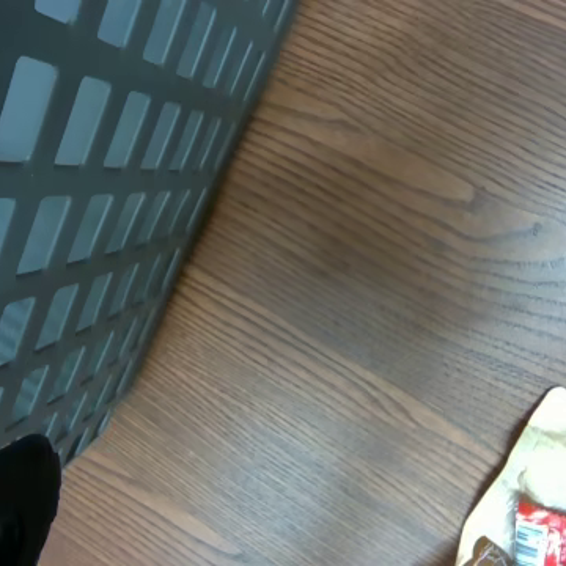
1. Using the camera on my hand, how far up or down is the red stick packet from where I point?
Down: 7.3 inches
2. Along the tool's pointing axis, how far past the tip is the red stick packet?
5.1 inches
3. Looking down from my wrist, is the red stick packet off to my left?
No
